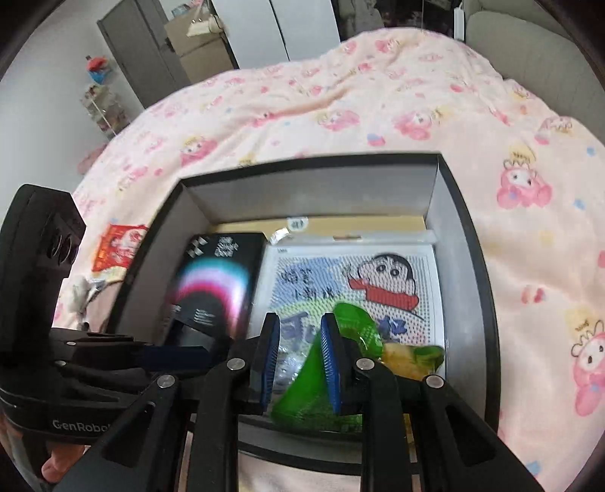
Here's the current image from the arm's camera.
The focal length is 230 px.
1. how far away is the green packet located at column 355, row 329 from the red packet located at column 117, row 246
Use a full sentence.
A string stretched from the red packet located at column 117, row 246 to the green packet located at column 355, row 329 would measure 17.8in.
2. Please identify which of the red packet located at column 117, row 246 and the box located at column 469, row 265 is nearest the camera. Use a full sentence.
In the comparison between the red packet located at column 117, row 246 and the box located at column 469, row 265, the closer to the camera is the box.
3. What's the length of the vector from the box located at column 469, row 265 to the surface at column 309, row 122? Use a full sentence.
The segment joining the box located at column 469, row 265 and the surface at column 309, row 122 has a length of 15.2in.
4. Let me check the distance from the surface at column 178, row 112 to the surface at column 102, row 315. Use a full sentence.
The vector from the surface at column 178, row 112 to the surface at column 102, row 315 has a length of 29.2in.
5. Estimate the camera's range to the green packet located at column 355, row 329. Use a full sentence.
Relative to the camera, the green packet located at column 355, row 329 sits at a depth of 5.5in.
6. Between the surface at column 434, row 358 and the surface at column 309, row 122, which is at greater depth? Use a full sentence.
Between the surface at column 434, row 358 and the surface at column 309, row 122, the object deeper in the scene is the surface at column 309, row 122.
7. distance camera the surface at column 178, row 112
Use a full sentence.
From the viewpoint of this photo, the surface at column 178, row 112 is 25.8in away.
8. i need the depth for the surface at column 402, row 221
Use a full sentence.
The depth at the surface at column 402, row 221 is 9.5in.
